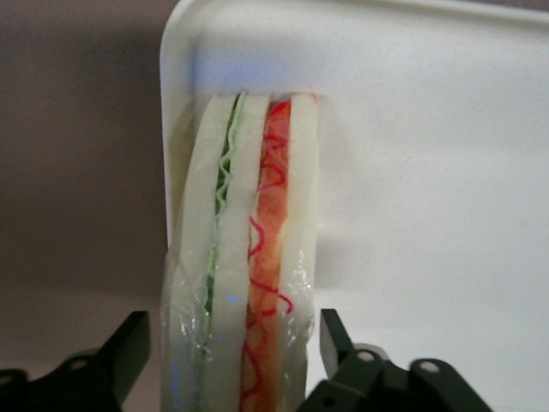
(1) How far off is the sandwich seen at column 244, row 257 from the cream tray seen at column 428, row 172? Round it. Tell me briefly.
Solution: Somewhere around 10 cm.
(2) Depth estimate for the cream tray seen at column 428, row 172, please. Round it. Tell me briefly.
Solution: Roughly 16 cm from the viewpoint.
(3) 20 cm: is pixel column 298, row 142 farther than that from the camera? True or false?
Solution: False
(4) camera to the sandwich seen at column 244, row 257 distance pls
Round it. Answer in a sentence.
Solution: It's about 12 cm away.
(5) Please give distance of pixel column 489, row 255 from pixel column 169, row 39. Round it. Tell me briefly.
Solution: Roughly 19 cm.
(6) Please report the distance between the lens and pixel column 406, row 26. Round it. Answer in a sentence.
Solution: The depth is 13 cm.
